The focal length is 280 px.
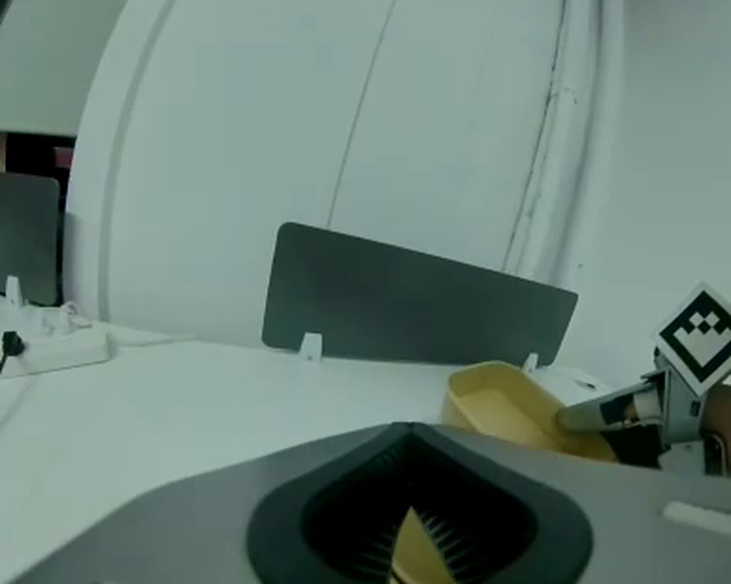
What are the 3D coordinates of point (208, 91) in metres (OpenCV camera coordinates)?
(-0.328, -0.396, 0.472)

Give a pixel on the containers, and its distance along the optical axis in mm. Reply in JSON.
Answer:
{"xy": [505, 407], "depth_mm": 292}

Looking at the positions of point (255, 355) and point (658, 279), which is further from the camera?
point (658, 279)

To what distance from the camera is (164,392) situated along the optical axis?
1.191ft

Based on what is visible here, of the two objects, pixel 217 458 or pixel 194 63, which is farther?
pixel 194 63

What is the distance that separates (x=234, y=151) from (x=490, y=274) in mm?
603

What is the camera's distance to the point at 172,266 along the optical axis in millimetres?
553

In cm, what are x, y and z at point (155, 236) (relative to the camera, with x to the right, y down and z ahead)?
(-43.7, -11.1, 52.7)

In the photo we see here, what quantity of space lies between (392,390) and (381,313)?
15.2 cm

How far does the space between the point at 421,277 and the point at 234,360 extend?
15.17 inches

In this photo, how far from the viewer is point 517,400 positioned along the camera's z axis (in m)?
0.289

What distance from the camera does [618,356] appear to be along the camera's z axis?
674 mm

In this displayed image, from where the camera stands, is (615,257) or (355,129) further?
(615,257)

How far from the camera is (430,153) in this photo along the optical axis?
0.621 metres

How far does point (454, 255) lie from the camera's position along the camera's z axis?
713 mm

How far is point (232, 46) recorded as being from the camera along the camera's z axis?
1.487 feet

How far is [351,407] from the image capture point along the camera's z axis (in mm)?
444

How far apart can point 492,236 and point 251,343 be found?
67.7cm
